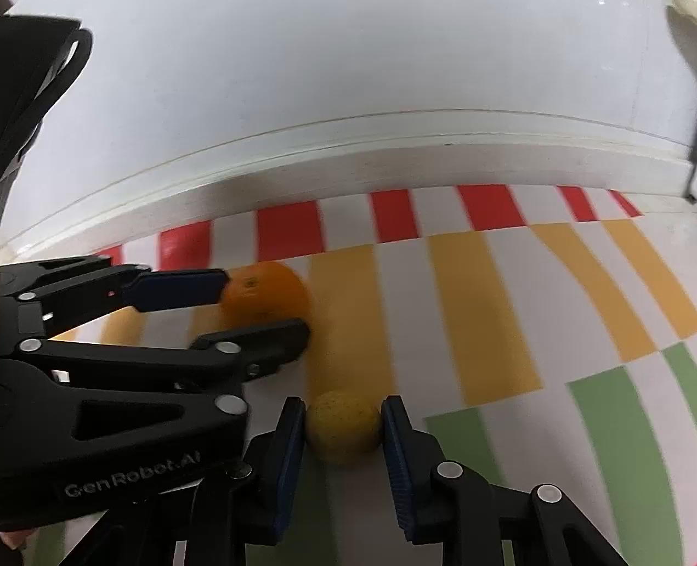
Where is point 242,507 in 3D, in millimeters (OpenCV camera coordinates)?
(-24, 51, 62)

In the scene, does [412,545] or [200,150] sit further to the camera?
[200,150]

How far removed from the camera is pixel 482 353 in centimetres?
14.1

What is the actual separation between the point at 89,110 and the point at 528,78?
30.2 centimetres

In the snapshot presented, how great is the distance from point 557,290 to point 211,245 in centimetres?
21.3

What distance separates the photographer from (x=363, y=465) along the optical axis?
11.2cm

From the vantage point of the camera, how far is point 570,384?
12.2 centimetres

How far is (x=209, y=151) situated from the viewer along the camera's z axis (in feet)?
0.659

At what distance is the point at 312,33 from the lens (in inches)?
6.27

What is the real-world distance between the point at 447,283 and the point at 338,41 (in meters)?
0.156

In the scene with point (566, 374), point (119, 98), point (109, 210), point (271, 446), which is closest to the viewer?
point (271, 446)

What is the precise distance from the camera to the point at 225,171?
8.06 inches

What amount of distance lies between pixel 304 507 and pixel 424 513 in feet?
0.196

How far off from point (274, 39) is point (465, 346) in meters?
0.198

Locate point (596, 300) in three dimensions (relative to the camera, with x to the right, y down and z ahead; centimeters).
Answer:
(14.0, 0.6, 15.3)

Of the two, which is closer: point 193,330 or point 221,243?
point 193,330

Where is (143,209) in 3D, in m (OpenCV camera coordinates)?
(-0.144, -0.055, 0.204)

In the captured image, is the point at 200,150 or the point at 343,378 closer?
the point at 343,378

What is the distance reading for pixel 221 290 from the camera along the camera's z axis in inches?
6.36

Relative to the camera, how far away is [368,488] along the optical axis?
10.6 centimetres

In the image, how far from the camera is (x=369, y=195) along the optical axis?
0.716 ft

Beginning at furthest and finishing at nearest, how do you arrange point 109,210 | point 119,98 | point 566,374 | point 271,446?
point 109,210 → point 119,98 → point 566,374 → point 271,446

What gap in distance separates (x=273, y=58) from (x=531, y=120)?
18.4 cm
